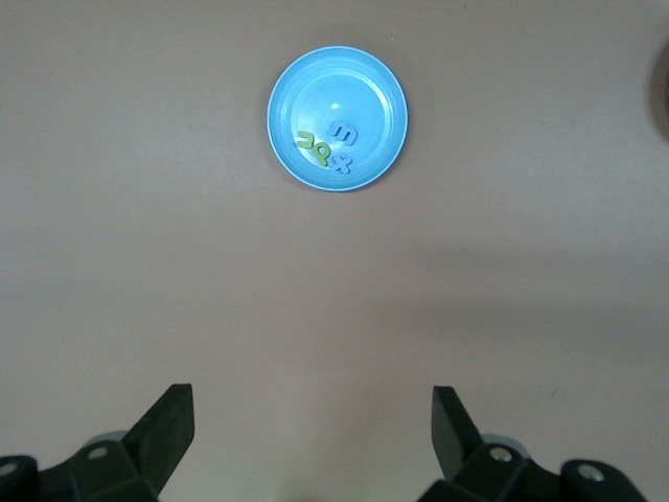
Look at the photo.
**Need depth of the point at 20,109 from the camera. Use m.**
Roughly 0.60 m.

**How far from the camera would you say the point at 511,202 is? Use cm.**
About 61 cm.

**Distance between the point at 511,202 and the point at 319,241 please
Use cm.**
The distance is about 30 cm.

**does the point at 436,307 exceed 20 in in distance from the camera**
yes

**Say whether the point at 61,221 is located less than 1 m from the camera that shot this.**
yes

